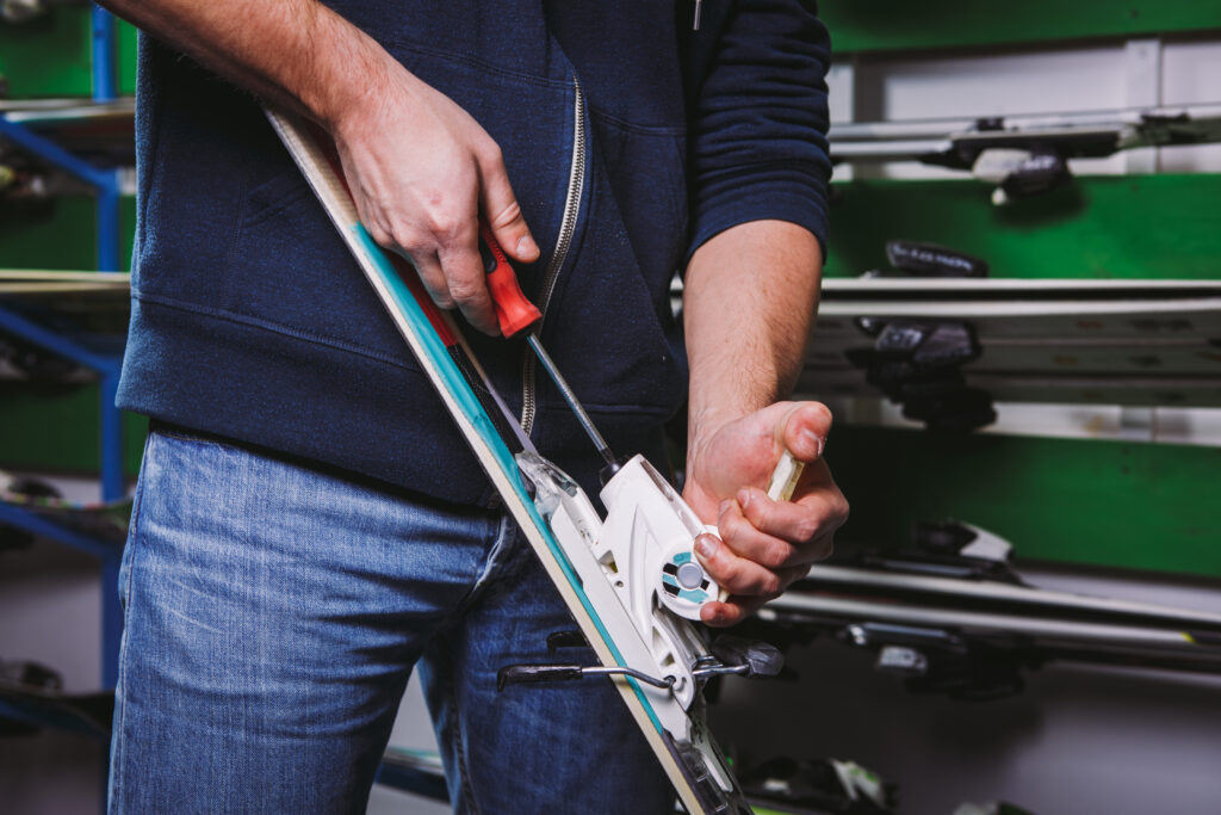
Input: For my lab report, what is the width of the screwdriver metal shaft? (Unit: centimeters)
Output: Roughly 0.6 cm
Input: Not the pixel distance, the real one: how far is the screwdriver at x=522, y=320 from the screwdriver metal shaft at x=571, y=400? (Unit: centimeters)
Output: Roughly 6.5 cm
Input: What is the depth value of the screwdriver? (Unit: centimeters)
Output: Roughly 67.8 cm
